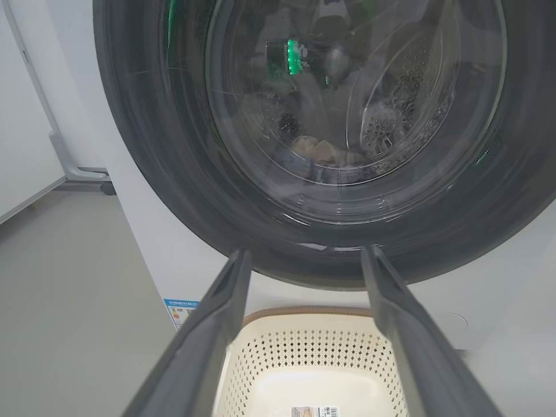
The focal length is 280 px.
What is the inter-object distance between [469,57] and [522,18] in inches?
1.94

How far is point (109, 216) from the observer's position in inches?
38.51

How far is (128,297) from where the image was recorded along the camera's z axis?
675 mm

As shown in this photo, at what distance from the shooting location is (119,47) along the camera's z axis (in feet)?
0.89

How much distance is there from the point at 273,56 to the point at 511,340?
27.49 inches

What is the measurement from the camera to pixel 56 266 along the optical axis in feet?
2.54

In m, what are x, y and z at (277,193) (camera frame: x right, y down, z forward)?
(0.000, -0.019, 0.382)

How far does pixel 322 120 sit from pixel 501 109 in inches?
7.47

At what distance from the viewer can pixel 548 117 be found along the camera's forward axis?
0.25 meters

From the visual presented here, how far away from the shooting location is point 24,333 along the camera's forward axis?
23.53 inches

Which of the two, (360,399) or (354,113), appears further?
(360,399)

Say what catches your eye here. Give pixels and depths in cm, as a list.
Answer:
- closed washing machine door (537,144): 26.2 cm

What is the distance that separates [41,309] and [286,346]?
0.58m

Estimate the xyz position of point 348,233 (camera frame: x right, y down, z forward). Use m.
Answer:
(0.092, 0.033, 0.362)

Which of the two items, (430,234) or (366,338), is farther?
(366,338)

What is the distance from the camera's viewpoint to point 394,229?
34.8 centimetres

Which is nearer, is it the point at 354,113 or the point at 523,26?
the point at 523,26

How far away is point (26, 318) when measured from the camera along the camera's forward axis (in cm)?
63.2
